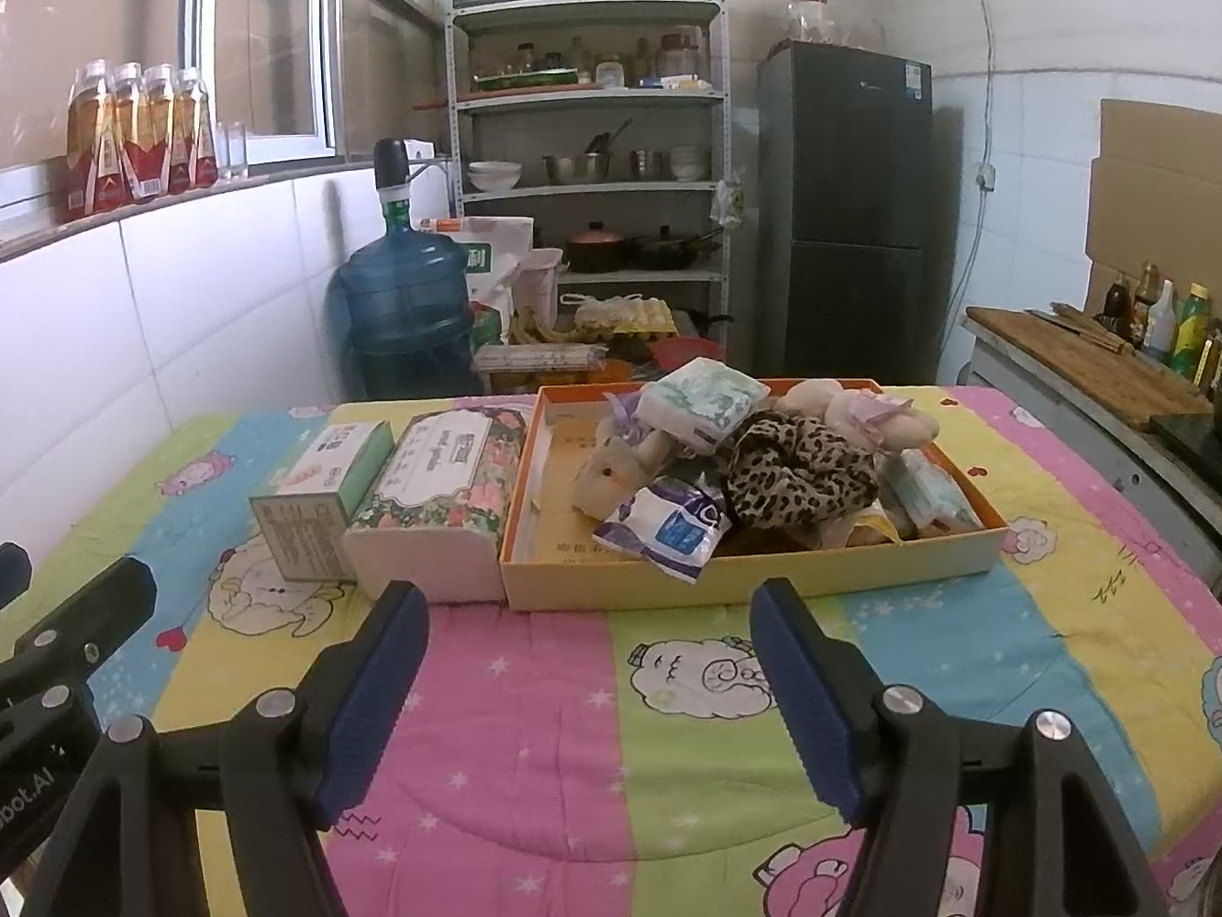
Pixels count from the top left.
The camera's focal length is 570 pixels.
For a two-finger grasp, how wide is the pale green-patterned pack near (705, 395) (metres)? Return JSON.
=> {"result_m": 0.055}
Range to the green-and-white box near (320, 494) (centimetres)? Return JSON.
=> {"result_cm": 28.4}
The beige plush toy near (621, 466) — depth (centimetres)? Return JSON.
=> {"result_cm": 33.8}
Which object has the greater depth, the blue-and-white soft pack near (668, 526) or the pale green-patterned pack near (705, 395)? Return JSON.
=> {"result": "pale green-patterned pack"}
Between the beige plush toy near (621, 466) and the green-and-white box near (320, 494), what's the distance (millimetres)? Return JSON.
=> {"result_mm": 176}
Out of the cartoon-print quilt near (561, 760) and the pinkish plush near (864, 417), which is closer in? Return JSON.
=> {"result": "cartoon-print quilt"}
